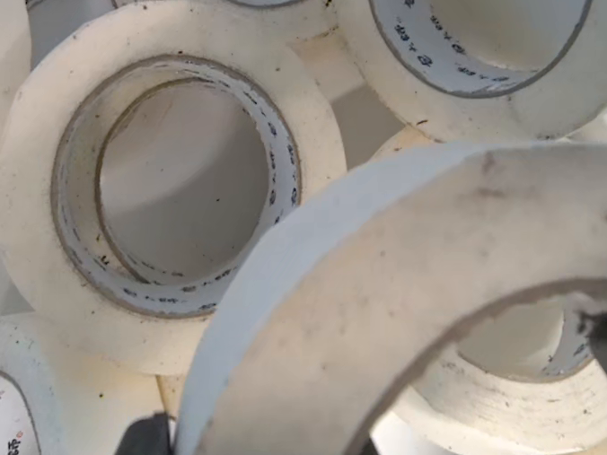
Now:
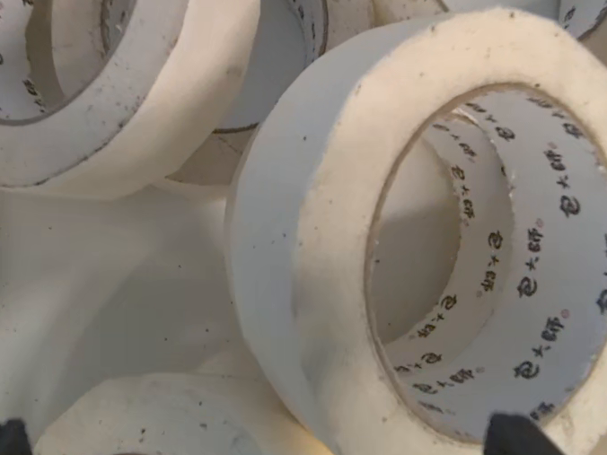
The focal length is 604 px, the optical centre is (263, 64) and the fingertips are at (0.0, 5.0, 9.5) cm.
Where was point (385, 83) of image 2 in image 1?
[41, 85]
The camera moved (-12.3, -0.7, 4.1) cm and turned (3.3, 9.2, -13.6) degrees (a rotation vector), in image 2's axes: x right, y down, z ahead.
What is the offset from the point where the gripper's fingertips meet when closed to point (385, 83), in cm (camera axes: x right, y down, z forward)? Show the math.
Match in image 1: (41, 85)
Lens distortion: small
Corrected for the turn = (41, 85) rotated by (-3.3, -9.2, 13.6) degrees = (-79, 54)
Shift in x = -79 - 385 = -464 px
Pixels from centre = -79 - 263 = -342 px
Depth = (focal length * move right - pixels from centre * move ahead) / shift = (604 * (-12.3) - (-342) * 4.1) / (-464) = (-7429.2 - (-1402.2)) / (-464) = -6027 / (-464) = 13.0 cm
Right of the camera = (x - centre x) * depth / focal length = (385 - 263) * 13.0 / 604 = 2.6 cm
Down from the camera = (y - centre y) * depth / focal length = (83 - 64) * 13.0 / 604 = 0.4 cm
Offset = (right, down, depth) - fingertips = (2.6, 0.4, 13.0) - (0.0, 5.0, 9.5) = (2.6, -4.6, 3.5) cm
Between the fingers? no
